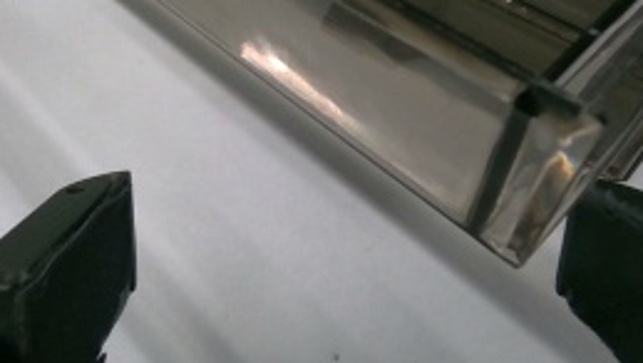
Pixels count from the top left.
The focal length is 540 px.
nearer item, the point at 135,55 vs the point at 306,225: The point at 306,225.
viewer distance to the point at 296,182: 6 inches.
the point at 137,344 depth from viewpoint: 5 inches.
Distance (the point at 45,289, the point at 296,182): 4 inches.
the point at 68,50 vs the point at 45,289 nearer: The point at 45,289.
